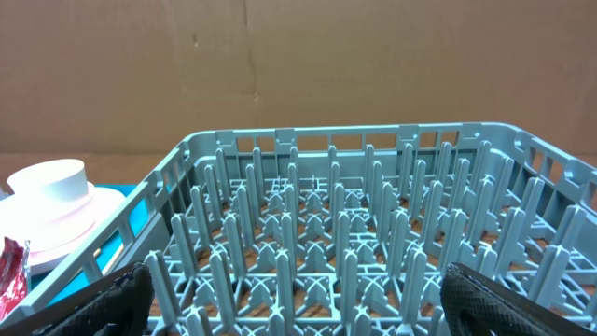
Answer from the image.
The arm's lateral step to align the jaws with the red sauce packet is 26.7 cm left.
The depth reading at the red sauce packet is 28.7 cm.
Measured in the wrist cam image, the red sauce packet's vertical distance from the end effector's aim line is 15.0 cm down.
